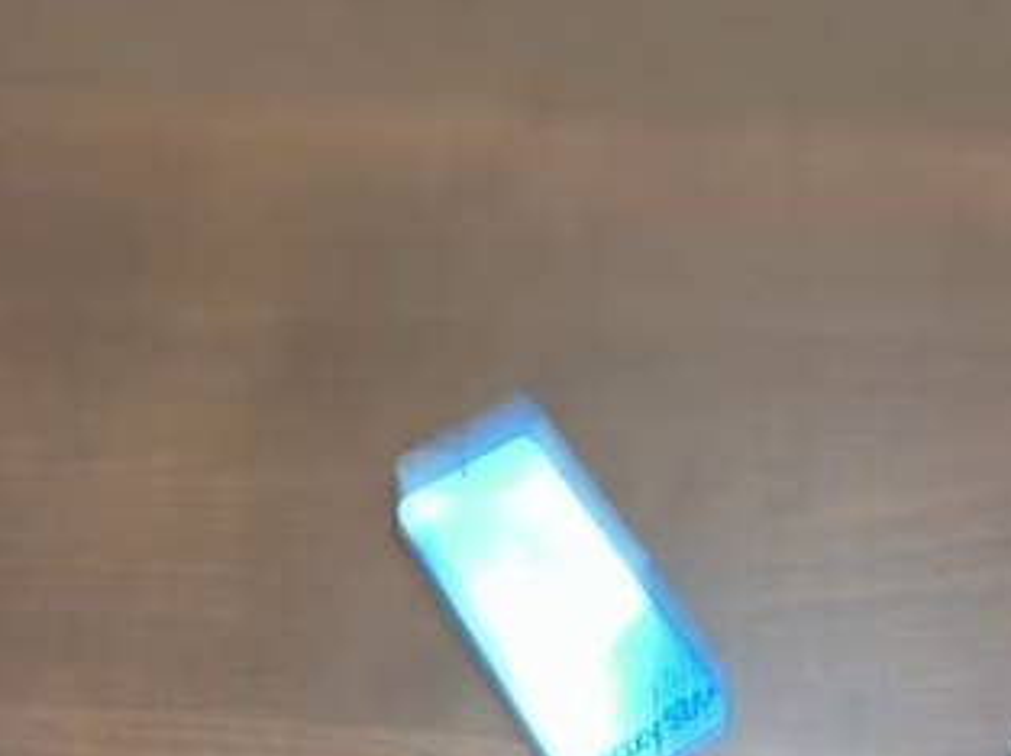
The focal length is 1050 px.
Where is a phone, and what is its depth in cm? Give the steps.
Location: (560, 599)
Endpoints: (475, 652), (639, 549)
Span in the image = √((639 − 475)² + (652 − 549)²) = 194 px
Actual span ≈ 8.5 cm
Depth = focal length × actual span ÷ span in the image = 1050 × 8.5 ÷ 194 = 46.0 cm
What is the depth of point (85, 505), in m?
0.476
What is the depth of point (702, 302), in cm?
53.8
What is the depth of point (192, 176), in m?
0.588
